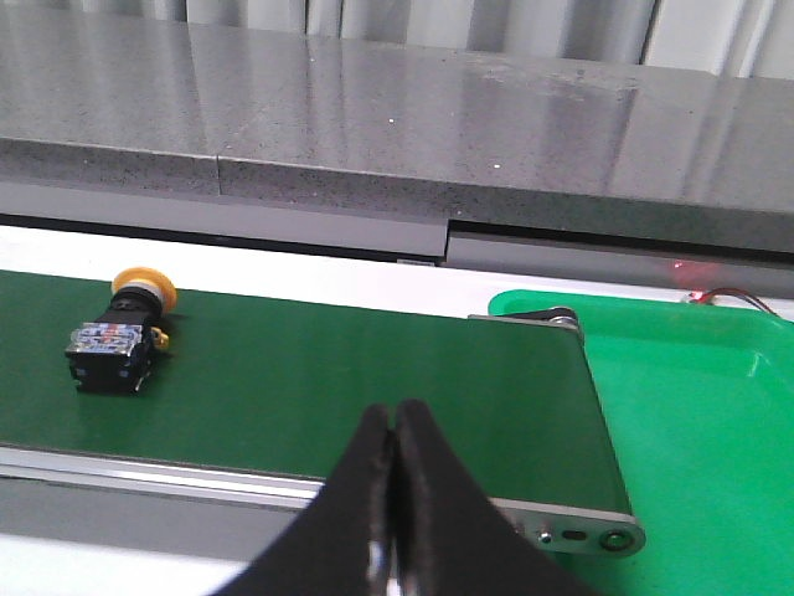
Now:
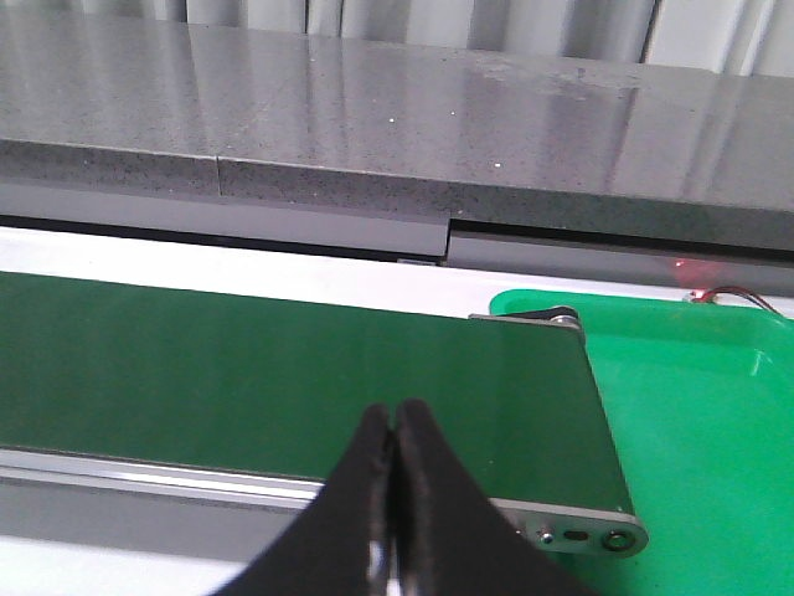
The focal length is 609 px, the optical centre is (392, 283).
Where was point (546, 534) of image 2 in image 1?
[544, 534]
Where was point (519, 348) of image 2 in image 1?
[518, 348]
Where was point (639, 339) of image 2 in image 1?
[638, 340]
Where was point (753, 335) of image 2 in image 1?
[751, 337]
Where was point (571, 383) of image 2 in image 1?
[570, 383]
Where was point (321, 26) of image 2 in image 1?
[321, 26]
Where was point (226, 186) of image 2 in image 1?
[226, 186]
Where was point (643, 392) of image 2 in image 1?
[641, 393]
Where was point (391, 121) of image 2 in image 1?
[390, 121]
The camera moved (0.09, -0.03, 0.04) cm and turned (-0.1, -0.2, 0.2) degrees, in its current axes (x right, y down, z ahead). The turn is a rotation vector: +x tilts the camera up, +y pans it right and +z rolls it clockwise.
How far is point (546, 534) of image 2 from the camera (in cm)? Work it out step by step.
Match in image 1: (544, 534)
Lens distortion: small
Without the rotation = (544, 534) rotated by (0.1, 0.2, -0.2) degrees = (547, 532)
Parallax in y = 532 - 534 = -2 px, too small to triangulate
Depth ≈ 29.3 cm
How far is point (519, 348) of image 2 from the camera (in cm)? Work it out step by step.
Match in image 1: (518, 348)
Lens distortion: small
Without the rotation = (518, 348) rotated by (0.1, 0.2, -0.2) degrees = (520, 347)
Parallax in x = 520 - 519 = 1 px, too small to triangulate
Depth ≈ 39.7 cm
